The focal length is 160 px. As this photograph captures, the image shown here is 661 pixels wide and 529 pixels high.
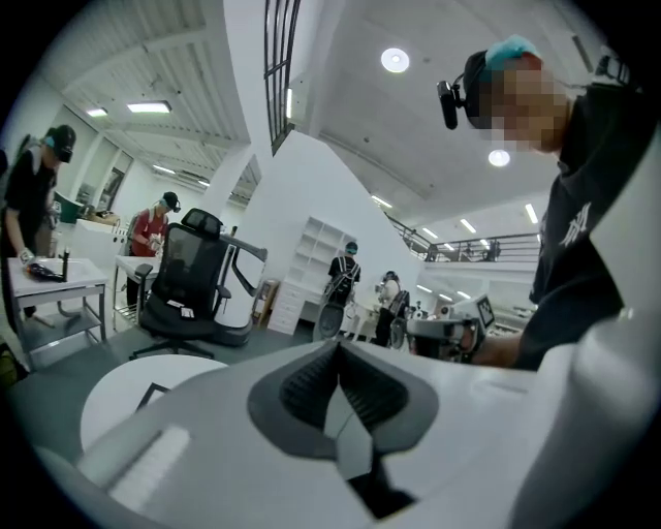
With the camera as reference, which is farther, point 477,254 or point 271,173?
point 477,254

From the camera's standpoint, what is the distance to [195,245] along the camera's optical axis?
3.390 feet

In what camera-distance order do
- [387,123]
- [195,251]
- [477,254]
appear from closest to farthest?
[195,251] < [387,123] < [477,254]

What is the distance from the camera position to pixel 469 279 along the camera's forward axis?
3669 millimetres

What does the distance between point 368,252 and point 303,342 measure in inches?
80.24

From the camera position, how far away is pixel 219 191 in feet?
5.214

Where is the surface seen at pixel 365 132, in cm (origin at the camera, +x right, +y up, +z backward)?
(91.2, 387.8, -380.4)

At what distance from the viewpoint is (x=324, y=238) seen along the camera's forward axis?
2.718 metres

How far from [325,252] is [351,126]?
4.056 metres

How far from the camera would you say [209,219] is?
1.086 meters

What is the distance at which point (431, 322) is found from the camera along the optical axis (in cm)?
20.8

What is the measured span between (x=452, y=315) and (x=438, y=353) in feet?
0.258

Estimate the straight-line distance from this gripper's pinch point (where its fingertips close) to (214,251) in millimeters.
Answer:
1518

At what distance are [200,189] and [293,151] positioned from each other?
3600mm

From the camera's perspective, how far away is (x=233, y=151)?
1.611 meters

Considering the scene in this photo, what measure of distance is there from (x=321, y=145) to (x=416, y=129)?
2.612m

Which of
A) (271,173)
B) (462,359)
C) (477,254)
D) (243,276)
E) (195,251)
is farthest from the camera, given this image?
(477,254)

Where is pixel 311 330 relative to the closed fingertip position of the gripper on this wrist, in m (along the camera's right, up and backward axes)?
(-0.446, -1.235, -2.661)

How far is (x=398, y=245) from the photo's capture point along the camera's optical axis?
3.385 metres

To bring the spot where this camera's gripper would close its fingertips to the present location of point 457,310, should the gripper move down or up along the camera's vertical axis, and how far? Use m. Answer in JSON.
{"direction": "down", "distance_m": 0.039}

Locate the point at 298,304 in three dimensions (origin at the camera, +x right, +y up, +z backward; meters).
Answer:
(-0.542, -0.644, -2.282)

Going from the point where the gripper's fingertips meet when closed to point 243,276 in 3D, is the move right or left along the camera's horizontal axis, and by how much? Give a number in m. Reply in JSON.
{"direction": "left", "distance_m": 0.886}

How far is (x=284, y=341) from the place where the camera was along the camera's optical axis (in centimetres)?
196.6

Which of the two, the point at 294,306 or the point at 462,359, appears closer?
the point at 462,359

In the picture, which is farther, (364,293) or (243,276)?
(364,293)

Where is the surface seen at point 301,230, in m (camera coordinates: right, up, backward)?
(-0.579, 0.540, -2.614)

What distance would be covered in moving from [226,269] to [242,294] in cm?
30.2
